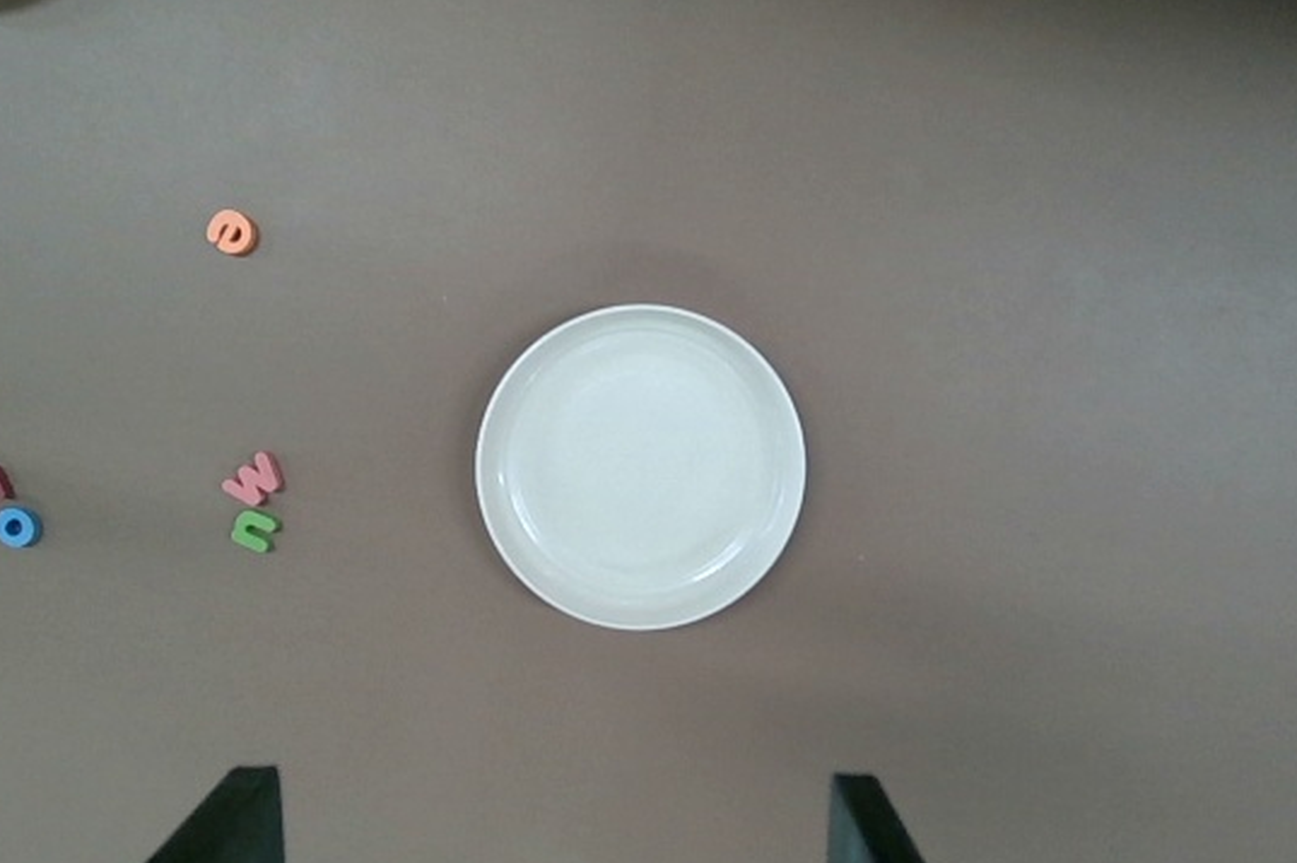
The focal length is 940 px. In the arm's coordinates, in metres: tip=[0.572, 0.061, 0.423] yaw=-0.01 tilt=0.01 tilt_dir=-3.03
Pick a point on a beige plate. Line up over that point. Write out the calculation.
Beige plate: at (642, 466)
Going straight down, the gripper lands at: (607, 471)
Gap right in the picture ~ 0.022 m
Gap up in the picture ~ 0.003 m
Picture right, in the arm's axes = (cos(yaw), sin(yaw)) = (cos(-0.01), sin(-0.01)) = (1.000, -0.010)
Picture up, in the arm's axes = (-sin(yaw), cos(yaw)) = (0.010, 1.000)
Move = gap right * picture right + gap up * picture up = 0.022 * (1.000, -0.010) + 0.003 * (0.010, 1.000) = (0.022, 0.003) m
Goal = tip + move = (0.572, 0.061) + (0.022, 0.003) = (0.594, 0.064) m
Distance to move = sqrt(0.022**2 + 0.003**2) = 0.022 m
Lined up already (within 0.02 m)? 0.022 >= 0.02, so no
